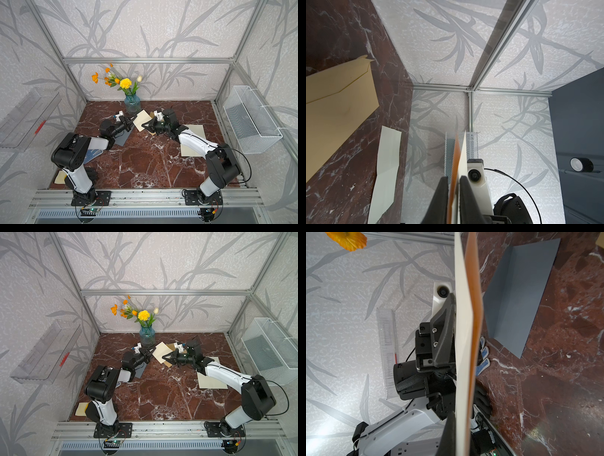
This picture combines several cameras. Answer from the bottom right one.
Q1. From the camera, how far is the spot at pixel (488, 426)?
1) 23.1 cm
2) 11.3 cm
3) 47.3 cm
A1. 3

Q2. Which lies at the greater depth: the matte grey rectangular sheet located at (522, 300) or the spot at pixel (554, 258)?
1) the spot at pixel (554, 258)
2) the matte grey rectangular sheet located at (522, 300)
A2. 2

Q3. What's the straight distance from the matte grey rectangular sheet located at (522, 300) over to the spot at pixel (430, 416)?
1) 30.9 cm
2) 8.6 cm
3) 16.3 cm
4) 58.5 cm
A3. 1

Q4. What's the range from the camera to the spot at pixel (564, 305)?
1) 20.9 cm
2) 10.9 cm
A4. 1

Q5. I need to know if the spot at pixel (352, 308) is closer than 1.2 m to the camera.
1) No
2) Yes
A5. 2

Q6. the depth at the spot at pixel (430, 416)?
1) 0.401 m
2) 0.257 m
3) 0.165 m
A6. 2

